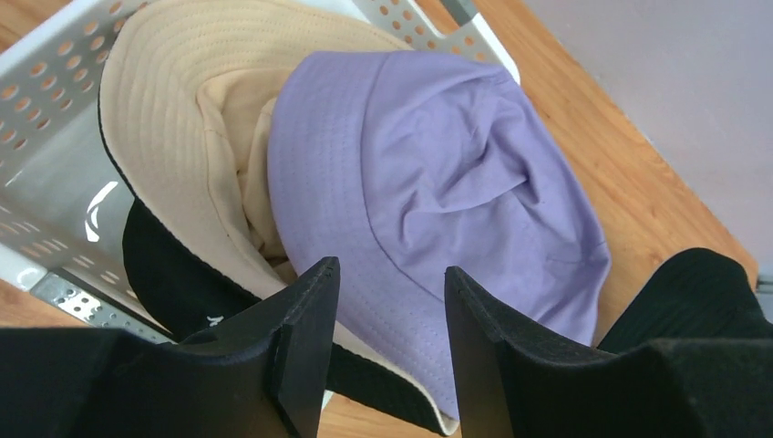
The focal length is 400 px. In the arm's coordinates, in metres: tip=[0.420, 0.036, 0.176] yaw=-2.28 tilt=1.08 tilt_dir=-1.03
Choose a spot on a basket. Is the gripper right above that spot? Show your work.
Basket: pixel (45, 83)
Spot straight below the gripper: (280, 269)
Offset right in the picture: about -0.129 m
Offset up in the picture: about 0.081 m
Picture right, in the arm's axes = (cos(yaw), sin(yaw)) = (cos(-2.28), sin(-2.28)) = (-0.651, -0.759)
Picture up, in the arm's axes = (-sin(yaw), cos(yaw)) = (0.759, -0.651)
Move = offset right * picture right + offset up * picture up = -0.129 * (-0.651, -0.759) + 0.081 * (0.759, -0.651) = (0.145, 0.045) m
New position = tip + move = (0.420, 0.036) + (0.145, 0.045) = (0.565, 0.081) m
Distance to move = sqrt(0.145^2 + 0.045^2) = 0.152 m
Lined up (within 0.02 m)? 0.152 >= 0.02, so no
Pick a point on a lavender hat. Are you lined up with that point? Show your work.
Lavender hat: pixel (427, 173)
Spot straight below the gripper: (280, 269)
Offset right in the picture: about 0.058 m
Offset up in the picture: about 0.057 m
Picture right, in the arm's axes = (cos(yaw), sin(yaw)) = (cos(-2.28), sin(-2.28)) = (-0.651, -0.759)
Picture up, in the arm's axes = (-sin(yaw), cos(yaw)) = (0.759, -0.651)
Move = offset right * picture right + offset up * picture up = 0.058 * (-0.651, -0.759) + 0.057 * (0.759, -0.651) = (0.006, -0.081) m
New position = tip + move = (0.420, 0.036) + (0.006, -0.081) = (0.426, -0.045) m
Distance to move = sqrt(0.006^2 + (-0.081)^2) = 0.081 m
Lined up (within 0.02 m)? 0.081 >= 0.02, so no
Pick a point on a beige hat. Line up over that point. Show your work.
Beige hat: pixel (173, 100)
Spot straight below the gripper: (280, 269)
Offset right in the picture: about -0.078 m
Offset up in the picture: about 0.089 m
Picture right, in the arm's axes = (cos(yaw), sin(yaw)) = (cos(-2.28), sin(-2.28)) = (-0.651, -0.759)
Picture up, in the arm's axes = (-sin(yaw), cos(yaw)) = (0.759, -0.651)
Move = offset right * picture right + offset up * picture up = -0.078 * (-0.651, -0.759) + 0.089 * (0.759, -0.651) = (0.118, 0.001) m
New position = tip + move = (0.420, 0.036) + (0.118, 0.001) = (0.538, 0.037) m
Distance to move = sqrt(0.118^2 + 0.001^2) = 0.118 m
Lined up before moving (within 0.02 m)? 0.118 >= 0.02, so no
